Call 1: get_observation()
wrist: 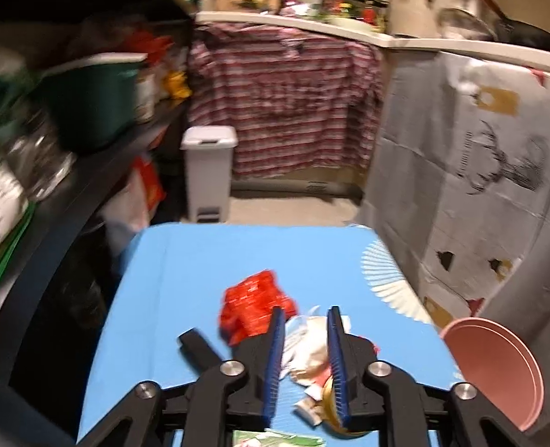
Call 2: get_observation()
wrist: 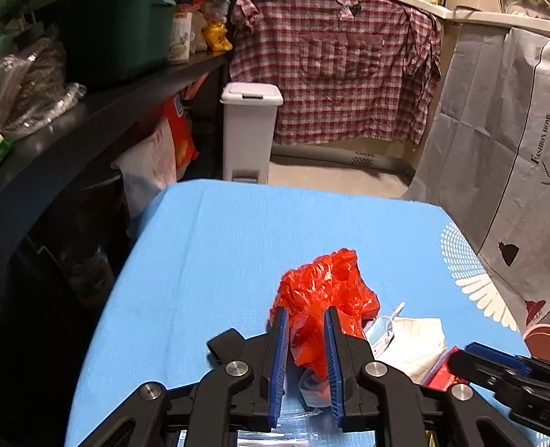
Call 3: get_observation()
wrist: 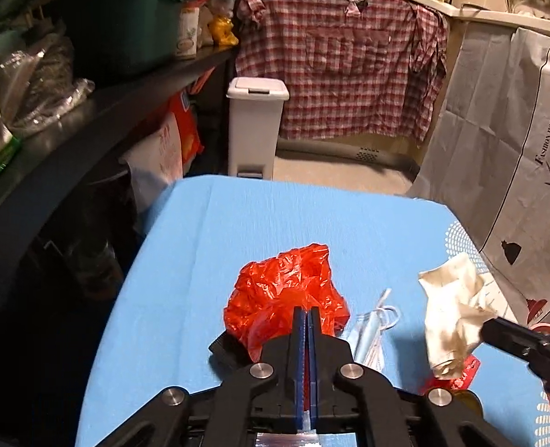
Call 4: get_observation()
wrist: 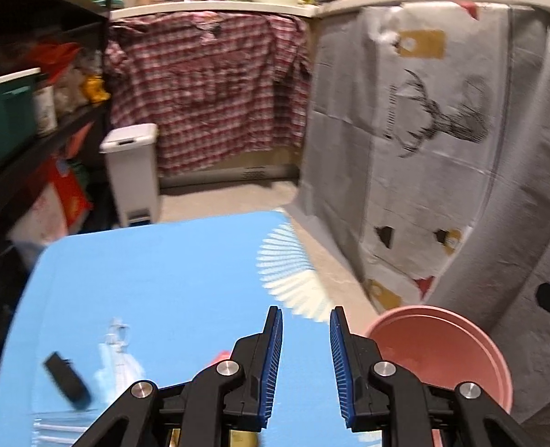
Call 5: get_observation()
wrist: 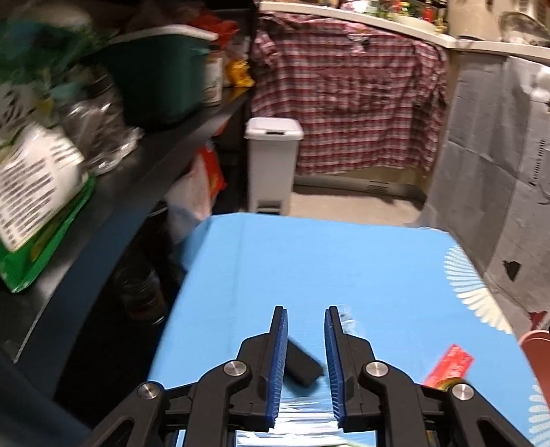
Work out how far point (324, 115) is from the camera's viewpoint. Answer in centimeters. 107.9 centimeters.
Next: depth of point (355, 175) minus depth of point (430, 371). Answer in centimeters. 103.4 centimeters.
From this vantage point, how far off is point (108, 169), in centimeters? 27.3 centimeters.
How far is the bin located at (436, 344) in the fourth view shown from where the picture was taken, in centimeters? 39.0 centimeters.
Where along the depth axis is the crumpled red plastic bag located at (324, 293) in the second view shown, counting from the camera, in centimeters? 19.9 centimeters.
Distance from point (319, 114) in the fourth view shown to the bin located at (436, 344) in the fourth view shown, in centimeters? 86.3 centimeters.
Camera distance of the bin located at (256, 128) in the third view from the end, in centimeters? 89.2 centimeters.
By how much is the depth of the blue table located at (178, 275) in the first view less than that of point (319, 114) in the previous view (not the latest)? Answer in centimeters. 58.0 centimeters.
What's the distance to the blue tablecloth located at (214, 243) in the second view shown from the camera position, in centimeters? 31.9 centimeters.
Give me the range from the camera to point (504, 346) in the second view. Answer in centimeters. 22.0 centimeters.
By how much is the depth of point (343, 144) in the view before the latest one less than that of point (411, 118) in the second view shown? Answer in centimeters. 18.7 centimeters.
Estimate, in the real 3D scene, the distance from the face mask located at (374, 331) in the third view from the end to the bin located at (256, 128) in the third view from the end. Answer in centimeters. 78.3 centimeters.
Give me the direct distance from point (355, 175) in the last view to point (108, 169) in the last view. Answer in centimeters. 117.1 centimeters.
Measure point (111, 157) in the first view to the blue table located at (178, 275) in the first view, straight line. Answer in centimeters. 22.2 centimeters.
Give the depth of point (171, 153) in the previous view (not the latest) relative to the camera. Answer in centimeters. 108.5 centimeters.
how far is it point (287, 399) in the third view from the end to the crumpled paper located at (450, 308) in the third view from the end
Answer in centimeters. 16.6 centimeters.
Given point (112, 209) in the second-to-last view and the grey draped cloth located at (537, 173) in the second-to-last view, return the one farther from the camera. Point (112, 209) in the second-to-last view.
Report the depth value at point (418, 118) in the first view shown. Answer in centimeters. 82.8 centimeters.
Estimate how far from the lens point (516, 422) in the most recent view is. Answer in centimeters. 16.9 centimeters.
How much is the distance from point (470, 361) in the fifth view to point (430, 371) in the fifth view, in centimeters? 4.8 centimeters.
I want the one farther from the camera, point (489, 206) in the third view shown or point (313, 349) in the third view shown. Point (489, 206) in the third view shown.
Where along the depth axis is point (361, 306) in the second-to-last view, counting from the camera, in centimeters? 74.5 centimeters.
